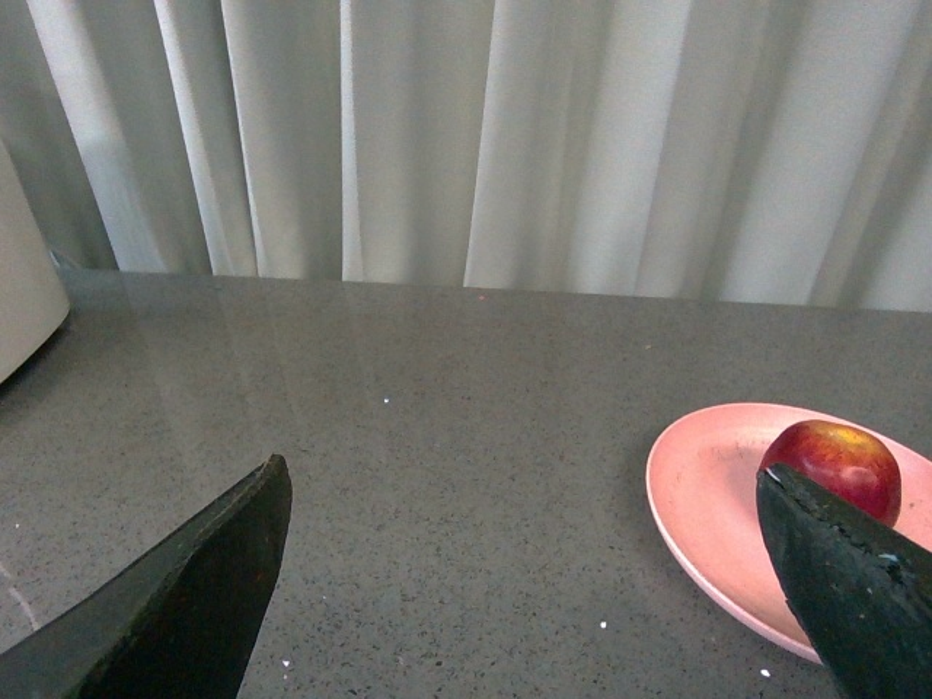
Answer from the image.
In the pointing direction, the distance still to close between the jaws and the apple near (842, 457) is 19.9 cm.
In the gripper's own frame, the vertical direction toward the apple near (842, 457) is down.
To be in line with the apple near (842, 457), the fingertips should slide 22.5 cm right.
